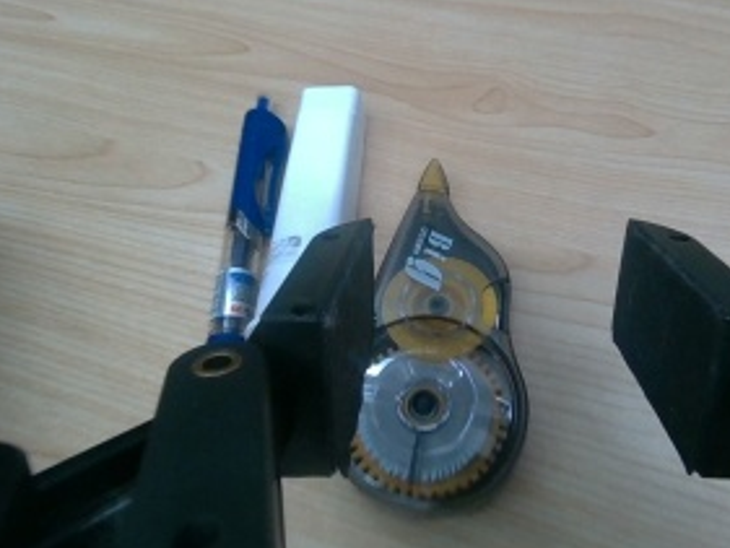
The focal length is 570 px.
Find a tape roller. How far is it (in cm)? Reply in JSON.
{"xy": [440, 437], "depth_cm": 13.3}
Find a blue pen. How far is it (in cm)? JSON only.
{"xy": [263, 144], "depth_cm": 19.0}
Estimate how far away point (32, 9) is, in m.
0.255
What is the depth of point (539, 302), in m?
0.165
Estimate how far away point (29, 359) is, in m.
0.163
